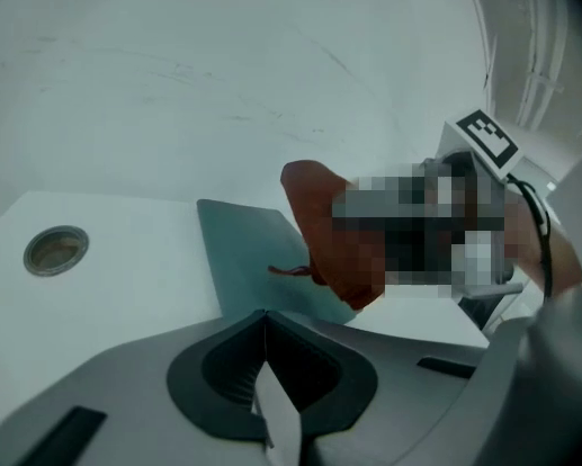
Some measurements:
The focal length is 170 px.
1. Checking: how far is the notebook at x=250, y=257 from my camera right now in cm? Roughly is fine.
20cm
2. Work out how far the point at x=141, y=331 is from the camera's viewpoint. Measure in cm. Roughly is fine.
9cm
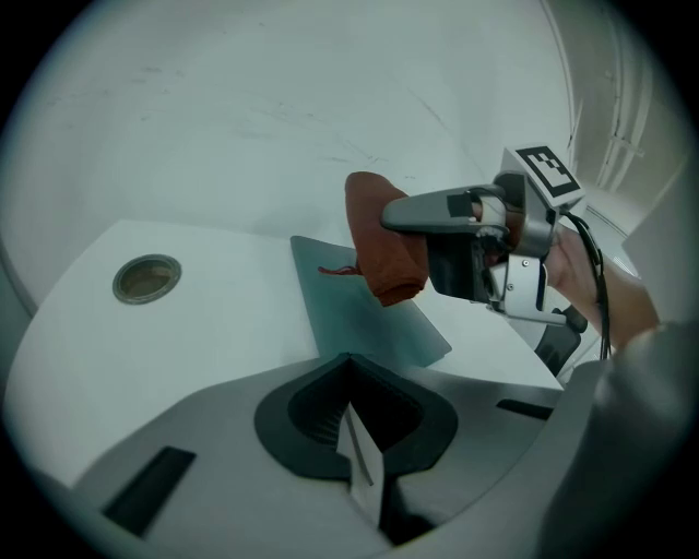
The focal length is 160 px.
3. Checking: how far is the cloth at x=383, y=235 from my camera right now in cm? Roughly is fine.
15cm
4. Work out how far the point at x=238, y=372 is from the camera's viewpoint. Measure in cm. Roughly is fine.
10cm
